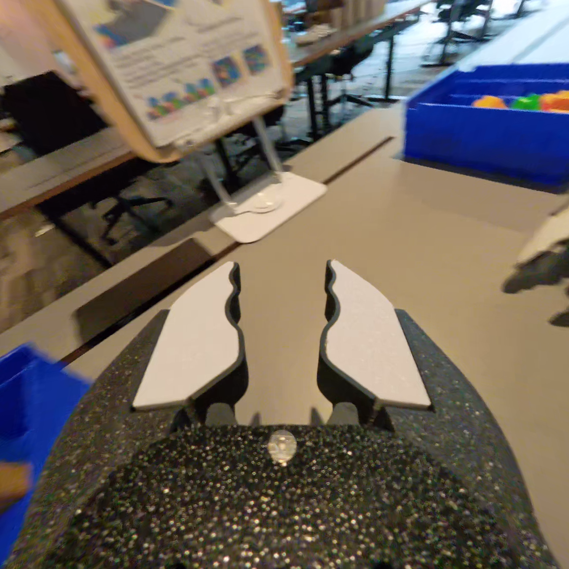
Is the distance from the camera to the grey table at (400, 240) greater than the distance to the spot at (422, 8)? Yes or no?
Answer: no
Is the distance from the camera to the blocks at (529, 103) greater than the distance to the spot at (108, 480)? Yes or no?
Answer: yes
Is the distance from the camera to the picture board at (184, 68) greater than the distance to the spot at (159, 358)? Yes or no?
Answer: yes
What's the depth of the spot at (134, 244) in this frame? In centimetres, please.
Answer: 200.7 centimetres
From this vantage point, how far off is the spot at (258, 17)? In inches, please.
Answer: 15.8 inches
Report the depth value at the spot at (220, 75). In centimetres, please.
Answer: 39.7 centimetres
